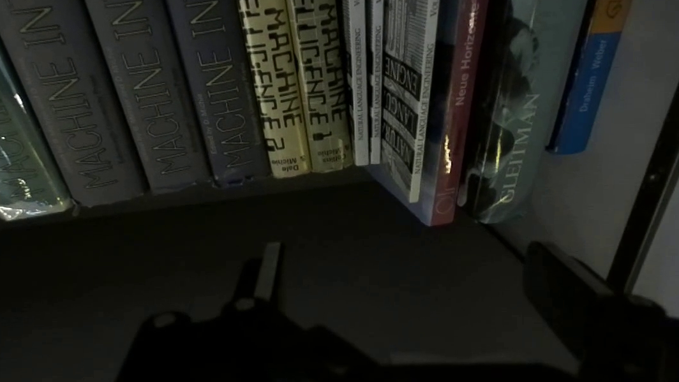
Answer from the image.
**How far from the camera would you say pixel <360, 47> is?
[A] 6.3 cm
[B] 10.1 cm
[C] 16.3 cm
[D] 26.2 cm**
D

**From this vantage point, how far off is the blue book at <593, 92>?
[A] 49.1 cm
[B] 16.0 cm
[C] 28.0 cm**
C

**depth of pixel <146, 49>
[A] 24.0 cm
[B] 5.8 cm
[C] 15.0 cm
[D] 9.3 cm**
A

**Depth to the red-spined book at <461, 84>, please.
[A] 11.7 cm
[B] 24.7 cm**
B

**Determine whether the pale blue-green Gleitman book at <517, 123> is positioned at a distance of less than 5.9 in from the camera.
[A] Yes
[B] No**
B

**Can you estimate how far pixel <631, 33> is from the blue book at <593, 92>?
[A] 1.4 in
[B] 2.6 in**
A

